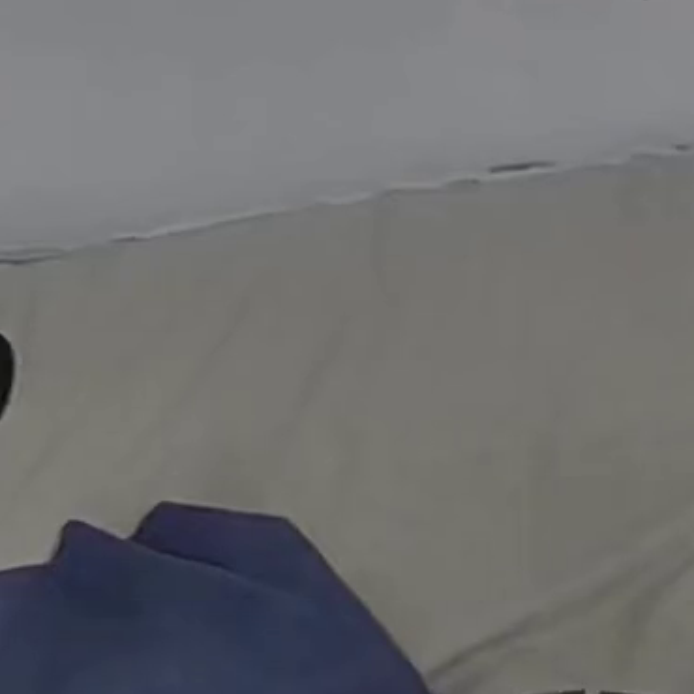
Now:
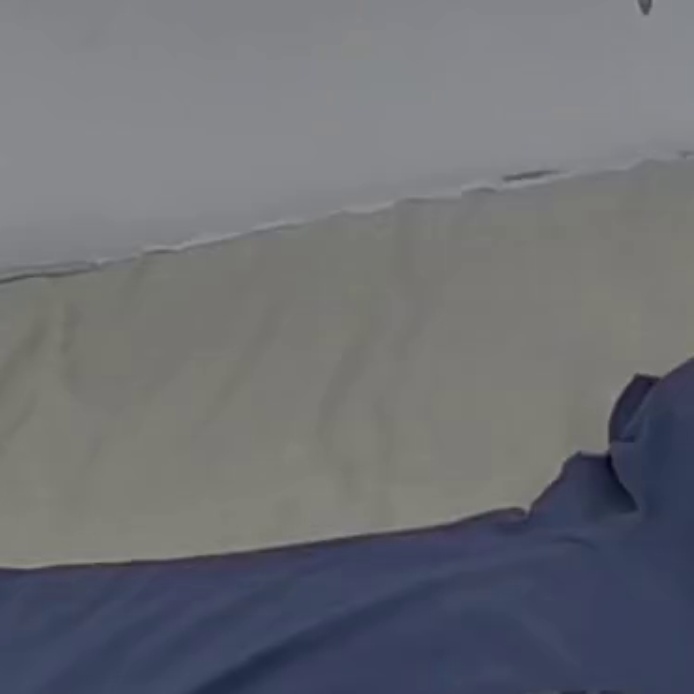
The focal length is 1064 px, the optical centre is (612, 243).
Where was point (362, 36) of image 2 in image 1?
[347, 16]
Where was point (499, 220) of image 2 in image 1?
[484, 215]
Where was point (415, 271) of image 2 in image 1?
[392, 268]
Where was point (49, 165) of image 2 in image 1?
[22, 144]
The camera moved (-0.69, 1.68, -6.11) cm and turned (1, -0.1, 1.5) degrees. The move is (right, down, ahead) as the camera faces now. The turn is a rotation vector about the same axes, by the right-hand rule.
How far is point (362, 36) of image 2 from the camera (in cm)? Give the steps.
Same point in image 1: (347, 16)
Lens distortion: too large to triangulate
Depth by eye ≈ 122.0 cm
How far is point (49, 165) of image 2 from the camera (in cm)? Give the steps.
Same point in image 1: (22, 144)
Lens distortion: too large to triangulate
Depth by eye ≈ 128.1 cm
